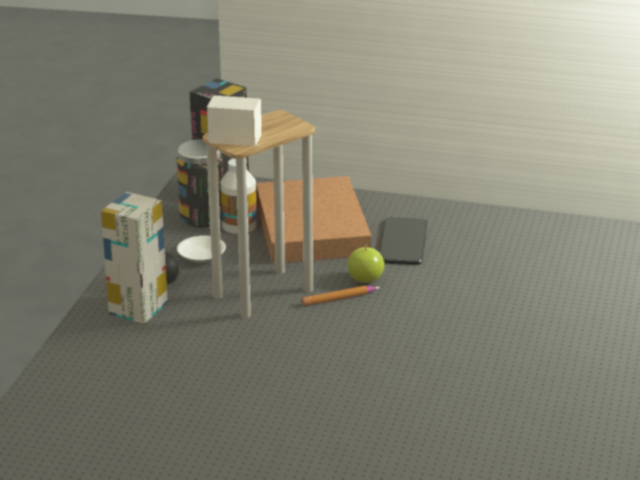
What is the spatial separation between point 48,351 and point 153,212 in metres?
0.265

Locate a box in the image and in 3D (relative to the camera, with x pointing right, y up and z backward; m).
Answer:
(330, 218), at (0.018, 0.037, -2.776)

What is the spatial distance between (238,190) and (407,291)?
355mm

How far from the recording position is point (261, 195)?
2852 mm

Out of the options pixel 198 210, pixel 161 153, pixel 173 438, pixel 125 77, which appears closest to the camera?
pixel 173 438

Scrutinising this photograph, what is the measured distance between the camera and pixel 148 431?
2.304 meters

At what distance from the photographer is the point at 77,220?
4.282 m

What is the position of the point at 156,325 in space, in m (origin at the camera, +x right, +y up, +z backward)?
(-0.256, -0.134, -2.552)

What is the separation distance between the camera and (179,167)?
2792 mm

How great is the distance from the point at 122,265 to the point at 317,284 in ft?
1.094

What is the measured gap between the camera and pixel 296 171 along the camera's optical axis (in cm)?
332.1

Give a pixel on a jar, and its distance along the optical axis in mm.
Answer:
[195, 183], 2787 mm

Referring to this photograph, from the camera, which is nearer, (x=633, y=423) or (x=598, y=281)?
(x=633, y=423)

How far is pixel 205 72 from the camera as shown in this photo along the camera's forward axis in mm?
5145

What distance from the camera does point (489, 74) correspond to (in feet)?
10.204

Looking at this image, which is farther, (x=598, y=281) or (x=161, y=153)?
(x=161, y=153)

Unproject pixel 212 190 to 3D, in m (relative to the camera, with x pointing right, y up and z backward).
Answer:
(-0.167, 0.077, -2.528)

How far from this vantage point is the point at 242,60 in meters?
3.233

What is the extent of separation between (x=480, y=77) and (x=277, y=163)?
2.206 ft
